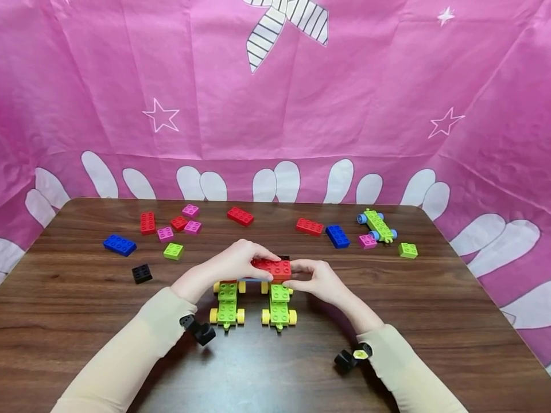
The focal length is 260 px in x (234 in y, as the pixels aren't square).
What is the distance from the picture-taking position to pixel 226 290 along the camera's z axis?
1.524ft

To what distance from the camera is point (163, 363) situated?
16.27 inches

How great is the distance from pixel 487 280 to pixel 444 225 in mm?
175

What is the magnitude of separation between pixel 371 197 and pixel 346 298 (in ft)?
1.341

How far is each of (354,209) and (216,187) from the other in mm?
400

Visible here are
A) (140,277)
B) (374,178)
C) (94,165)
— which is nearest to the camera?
(140,277)

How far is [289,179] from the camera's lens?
0.698 m

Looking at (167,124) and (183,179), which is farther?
(183,179)

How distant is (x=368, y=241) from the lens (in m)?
0.650

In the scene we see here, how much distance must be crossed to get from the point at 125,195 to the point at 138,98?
315mm

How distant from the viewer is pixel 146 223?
24.15 inches

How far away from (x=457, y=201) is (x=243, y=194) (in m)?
0.536

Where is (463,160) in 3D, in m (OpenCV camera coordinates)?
(0.429, -0.116, 0.643)

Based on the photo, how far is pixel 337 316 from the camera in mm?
516

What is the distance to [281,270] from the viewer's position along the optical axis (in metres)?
0.469

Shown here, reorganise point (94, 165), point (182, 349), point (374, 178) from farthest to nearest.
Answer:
1. point (374, 178)
2. point (94, 165)
3. point (182, 349)

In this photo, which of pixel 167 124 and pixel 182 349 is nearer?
pixel 182 349

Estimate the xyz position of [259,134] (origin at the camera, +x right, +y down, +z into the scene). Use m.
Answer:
(-0.037, -0.178, 0.587)

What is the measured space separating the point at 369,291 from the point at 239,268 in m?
0.311

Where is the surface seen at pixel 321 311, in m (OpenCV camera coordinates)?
(0.088, 0.225, 0.519)

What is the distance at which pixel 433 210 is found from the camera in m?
0.763

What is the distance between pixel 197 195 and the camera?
0.705 m

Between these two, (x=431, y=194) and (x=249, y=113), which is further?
(x=431, y=194)
